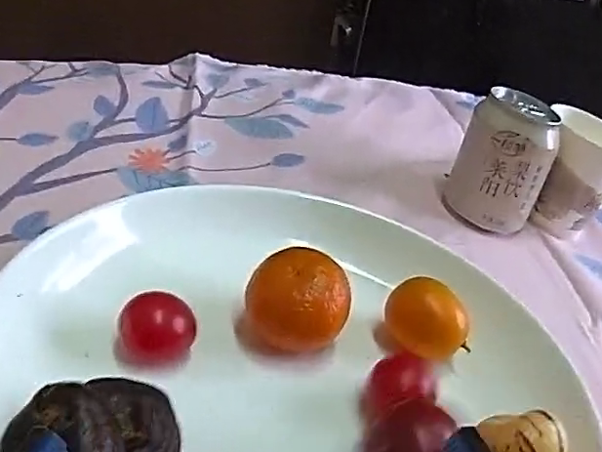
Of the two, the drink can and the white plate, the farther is the drink can.
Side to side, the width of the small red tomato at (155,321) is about 0.03 meters.
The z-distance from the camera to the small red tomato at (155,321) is 0.23 meters.
